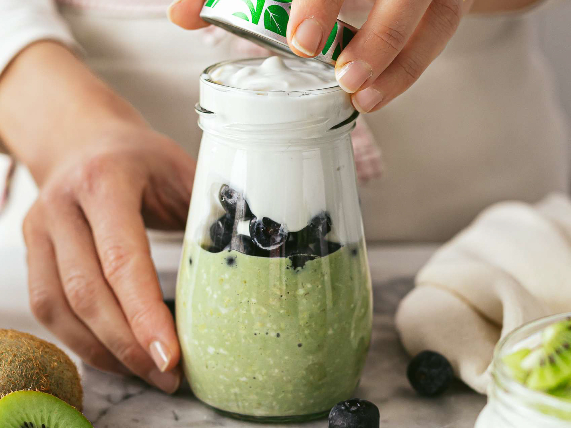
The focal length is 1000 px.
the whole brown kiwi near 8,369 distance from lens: 15.4 inches
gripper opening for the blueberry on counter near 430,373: 0.8 inches
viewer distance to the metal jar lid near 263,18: 14.6 inches
